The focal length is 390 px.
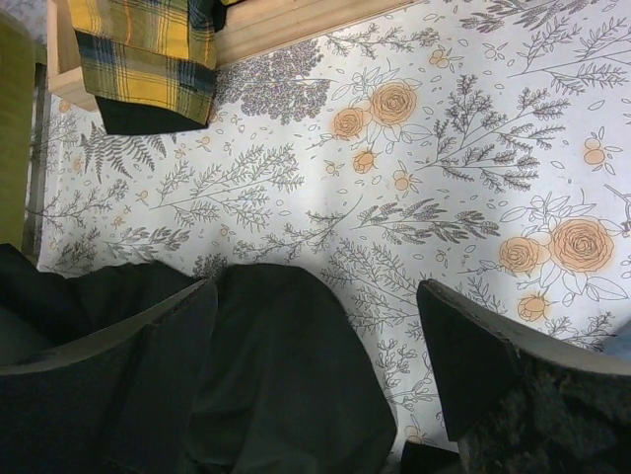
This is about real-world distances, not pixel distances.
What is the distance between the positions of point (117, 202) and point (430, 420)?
36.9 cm

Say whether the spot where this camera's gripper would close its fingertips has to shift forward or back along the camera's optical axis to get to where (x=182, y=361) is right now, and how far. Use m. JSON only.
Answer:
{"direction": "back", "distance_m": 0.036}

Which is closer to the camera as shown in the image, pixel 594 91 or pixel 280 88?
pixel 594 91

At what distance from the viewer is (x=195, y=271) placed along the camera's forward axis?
371 mm

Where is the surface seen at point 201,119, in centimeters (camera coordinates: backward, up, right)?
(-37.6, 11.9, -11.5)

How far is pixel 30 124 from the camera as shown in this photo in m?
0.436

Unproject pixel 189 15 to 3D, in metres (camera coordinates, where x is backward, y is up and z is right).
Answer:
(-0.308, 0.182, -0.104)

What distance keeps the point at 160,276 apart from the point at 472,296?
280 mm

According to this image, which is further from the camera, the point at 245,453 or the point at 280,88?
the point at 280,88

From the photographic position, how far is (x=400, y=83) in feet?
1.083

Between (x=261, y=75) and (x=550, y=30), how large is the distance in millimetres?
249

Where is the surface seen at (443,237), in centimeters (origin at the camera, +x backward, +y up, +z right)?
(-30.4, 0.3, 9.8)

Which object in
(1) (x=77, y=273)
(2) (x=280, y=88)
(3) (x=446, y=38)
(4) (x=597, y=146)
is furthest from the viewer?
(1) (x=77, y=273)

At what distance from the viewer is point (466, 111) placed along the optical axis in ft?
1.016

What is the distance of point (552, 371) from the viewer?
64mm

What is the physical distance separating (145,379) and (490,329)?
83mm

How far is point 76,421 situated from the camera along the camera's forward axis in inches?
2.55

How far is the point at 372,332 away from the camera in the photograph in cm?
31.2

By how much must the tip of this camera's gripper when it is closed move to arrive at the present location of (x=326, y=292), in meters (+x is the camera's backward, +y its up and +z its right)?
(-0.165, -0.023, 0.007)

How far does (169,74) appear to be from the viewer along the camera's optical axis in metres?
0.354

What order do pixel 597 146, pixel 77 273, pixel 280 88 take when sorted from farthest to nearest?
pixel 77 273 → pixel 280 88 → pixel 597 146

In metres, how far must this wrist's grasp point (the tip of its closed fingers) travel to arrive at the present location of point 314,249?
0.187

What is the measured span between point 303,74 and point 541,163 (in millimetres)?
219

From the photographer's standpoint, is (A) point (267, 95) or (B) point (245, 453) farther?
(A) point (267, 95)

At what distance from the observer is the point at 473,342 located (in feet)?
0.318

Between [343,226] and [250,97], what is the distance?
0.162 metres

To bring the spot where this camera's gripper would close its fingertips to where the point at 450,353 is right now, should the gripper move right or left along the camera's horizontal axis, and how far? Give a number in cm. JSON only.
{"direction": "right", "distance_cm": 4.0}
